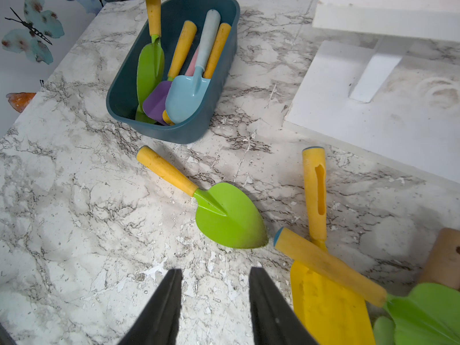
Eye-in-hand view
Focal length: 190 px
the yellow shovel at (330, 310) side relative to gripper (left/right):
right
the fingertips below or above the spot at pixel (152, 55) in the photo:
below
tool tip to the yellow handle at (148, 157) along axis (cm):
19.2
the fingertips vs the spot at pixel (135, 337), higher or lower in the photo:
higher
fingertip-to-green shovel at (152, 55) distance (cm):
32.4
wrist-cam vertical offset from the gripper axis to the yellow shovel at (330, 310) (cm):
12.0 down
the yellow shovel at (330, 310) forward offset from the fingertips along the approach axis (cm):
5.6
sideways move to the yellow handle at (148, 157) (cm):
9.0 left
